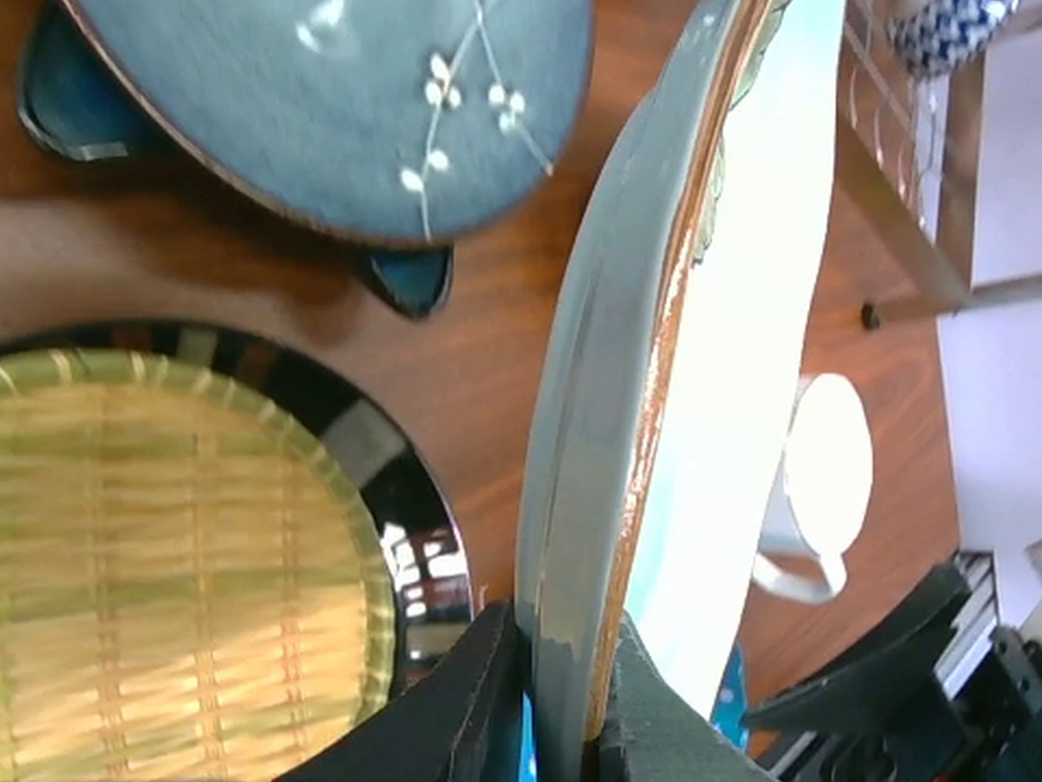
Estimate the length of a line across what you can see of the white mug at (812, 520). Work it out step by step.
True span ≈ 11.6 cm
Edges: (793, 597), (849, 383)
Span in pixels = √((849 - 793)² + (597 - 383)²) = 221 px
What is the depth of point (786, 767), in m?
0.578
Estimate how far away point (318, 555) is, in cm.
28.4
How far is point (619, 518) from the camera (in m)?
0.105
